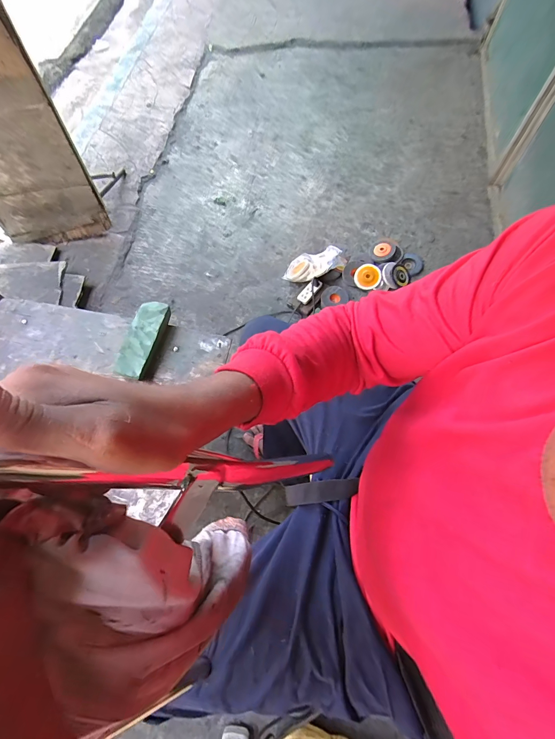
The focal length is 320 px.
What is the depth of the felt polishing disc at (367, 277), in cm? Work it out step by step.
Edges: (353, 277), (381, 277)
Physical size ≈ 10.9 cm
Apparent size = 381 - 353 = 28 px
Depth = focal length × physical size / apparent size = 320 × 10.9 / 28 = 124.6 cm
